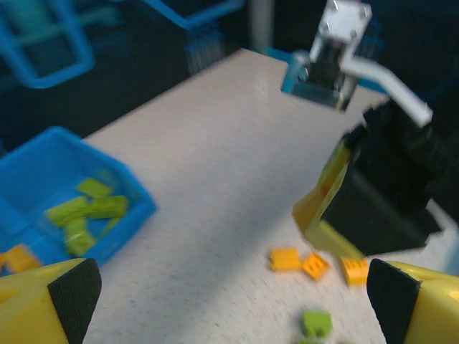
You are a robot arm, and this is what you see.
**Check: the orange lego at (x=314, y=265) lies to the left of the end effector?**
no

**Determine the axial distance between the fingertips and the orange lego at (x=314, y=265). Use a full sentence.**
Ignoring sideways offset, the orange lego at (x=314, y=265) is ahead of the fingertips along the approach axis by 22.9 centimetres.

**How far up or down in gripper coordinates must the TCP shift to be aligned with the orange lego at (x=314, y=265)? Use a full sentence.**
The gripper's vertical error to the orange lego at (x=314, y=265), expressed in its own frame, is 22.9 centimetres down.

